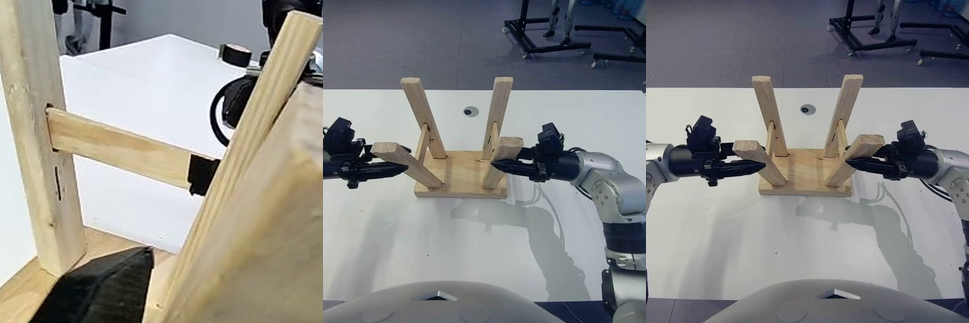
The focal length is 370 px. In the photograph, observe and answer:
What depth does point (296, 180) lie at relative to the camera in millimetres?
48

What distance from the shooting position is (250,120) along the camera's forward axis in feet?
0.602

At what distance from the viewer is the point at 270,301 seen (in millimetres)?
56

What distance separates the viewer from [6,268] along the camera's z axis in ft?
1.099

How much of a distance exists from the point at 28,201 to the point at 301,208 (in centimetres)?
27.8

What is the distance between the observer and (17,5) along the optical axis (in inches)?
9.61

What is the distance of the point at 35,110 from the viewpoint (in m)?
0.271

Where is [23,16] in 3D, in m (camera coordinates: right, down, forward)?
(-0.073, -0.079, 0.249)

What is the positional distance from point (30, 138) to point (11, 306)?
4.97 inches

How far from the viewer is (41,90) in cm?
27.3

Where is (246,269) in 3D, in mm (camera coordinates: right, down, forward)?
(13, 17, 55)

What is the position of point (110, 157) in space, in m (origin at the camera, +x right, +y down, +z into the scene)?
(-0.034, -0.002, 0.280)

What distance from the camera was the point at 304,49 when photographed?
16.9 cm

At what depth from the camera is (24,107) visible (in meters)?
0.268
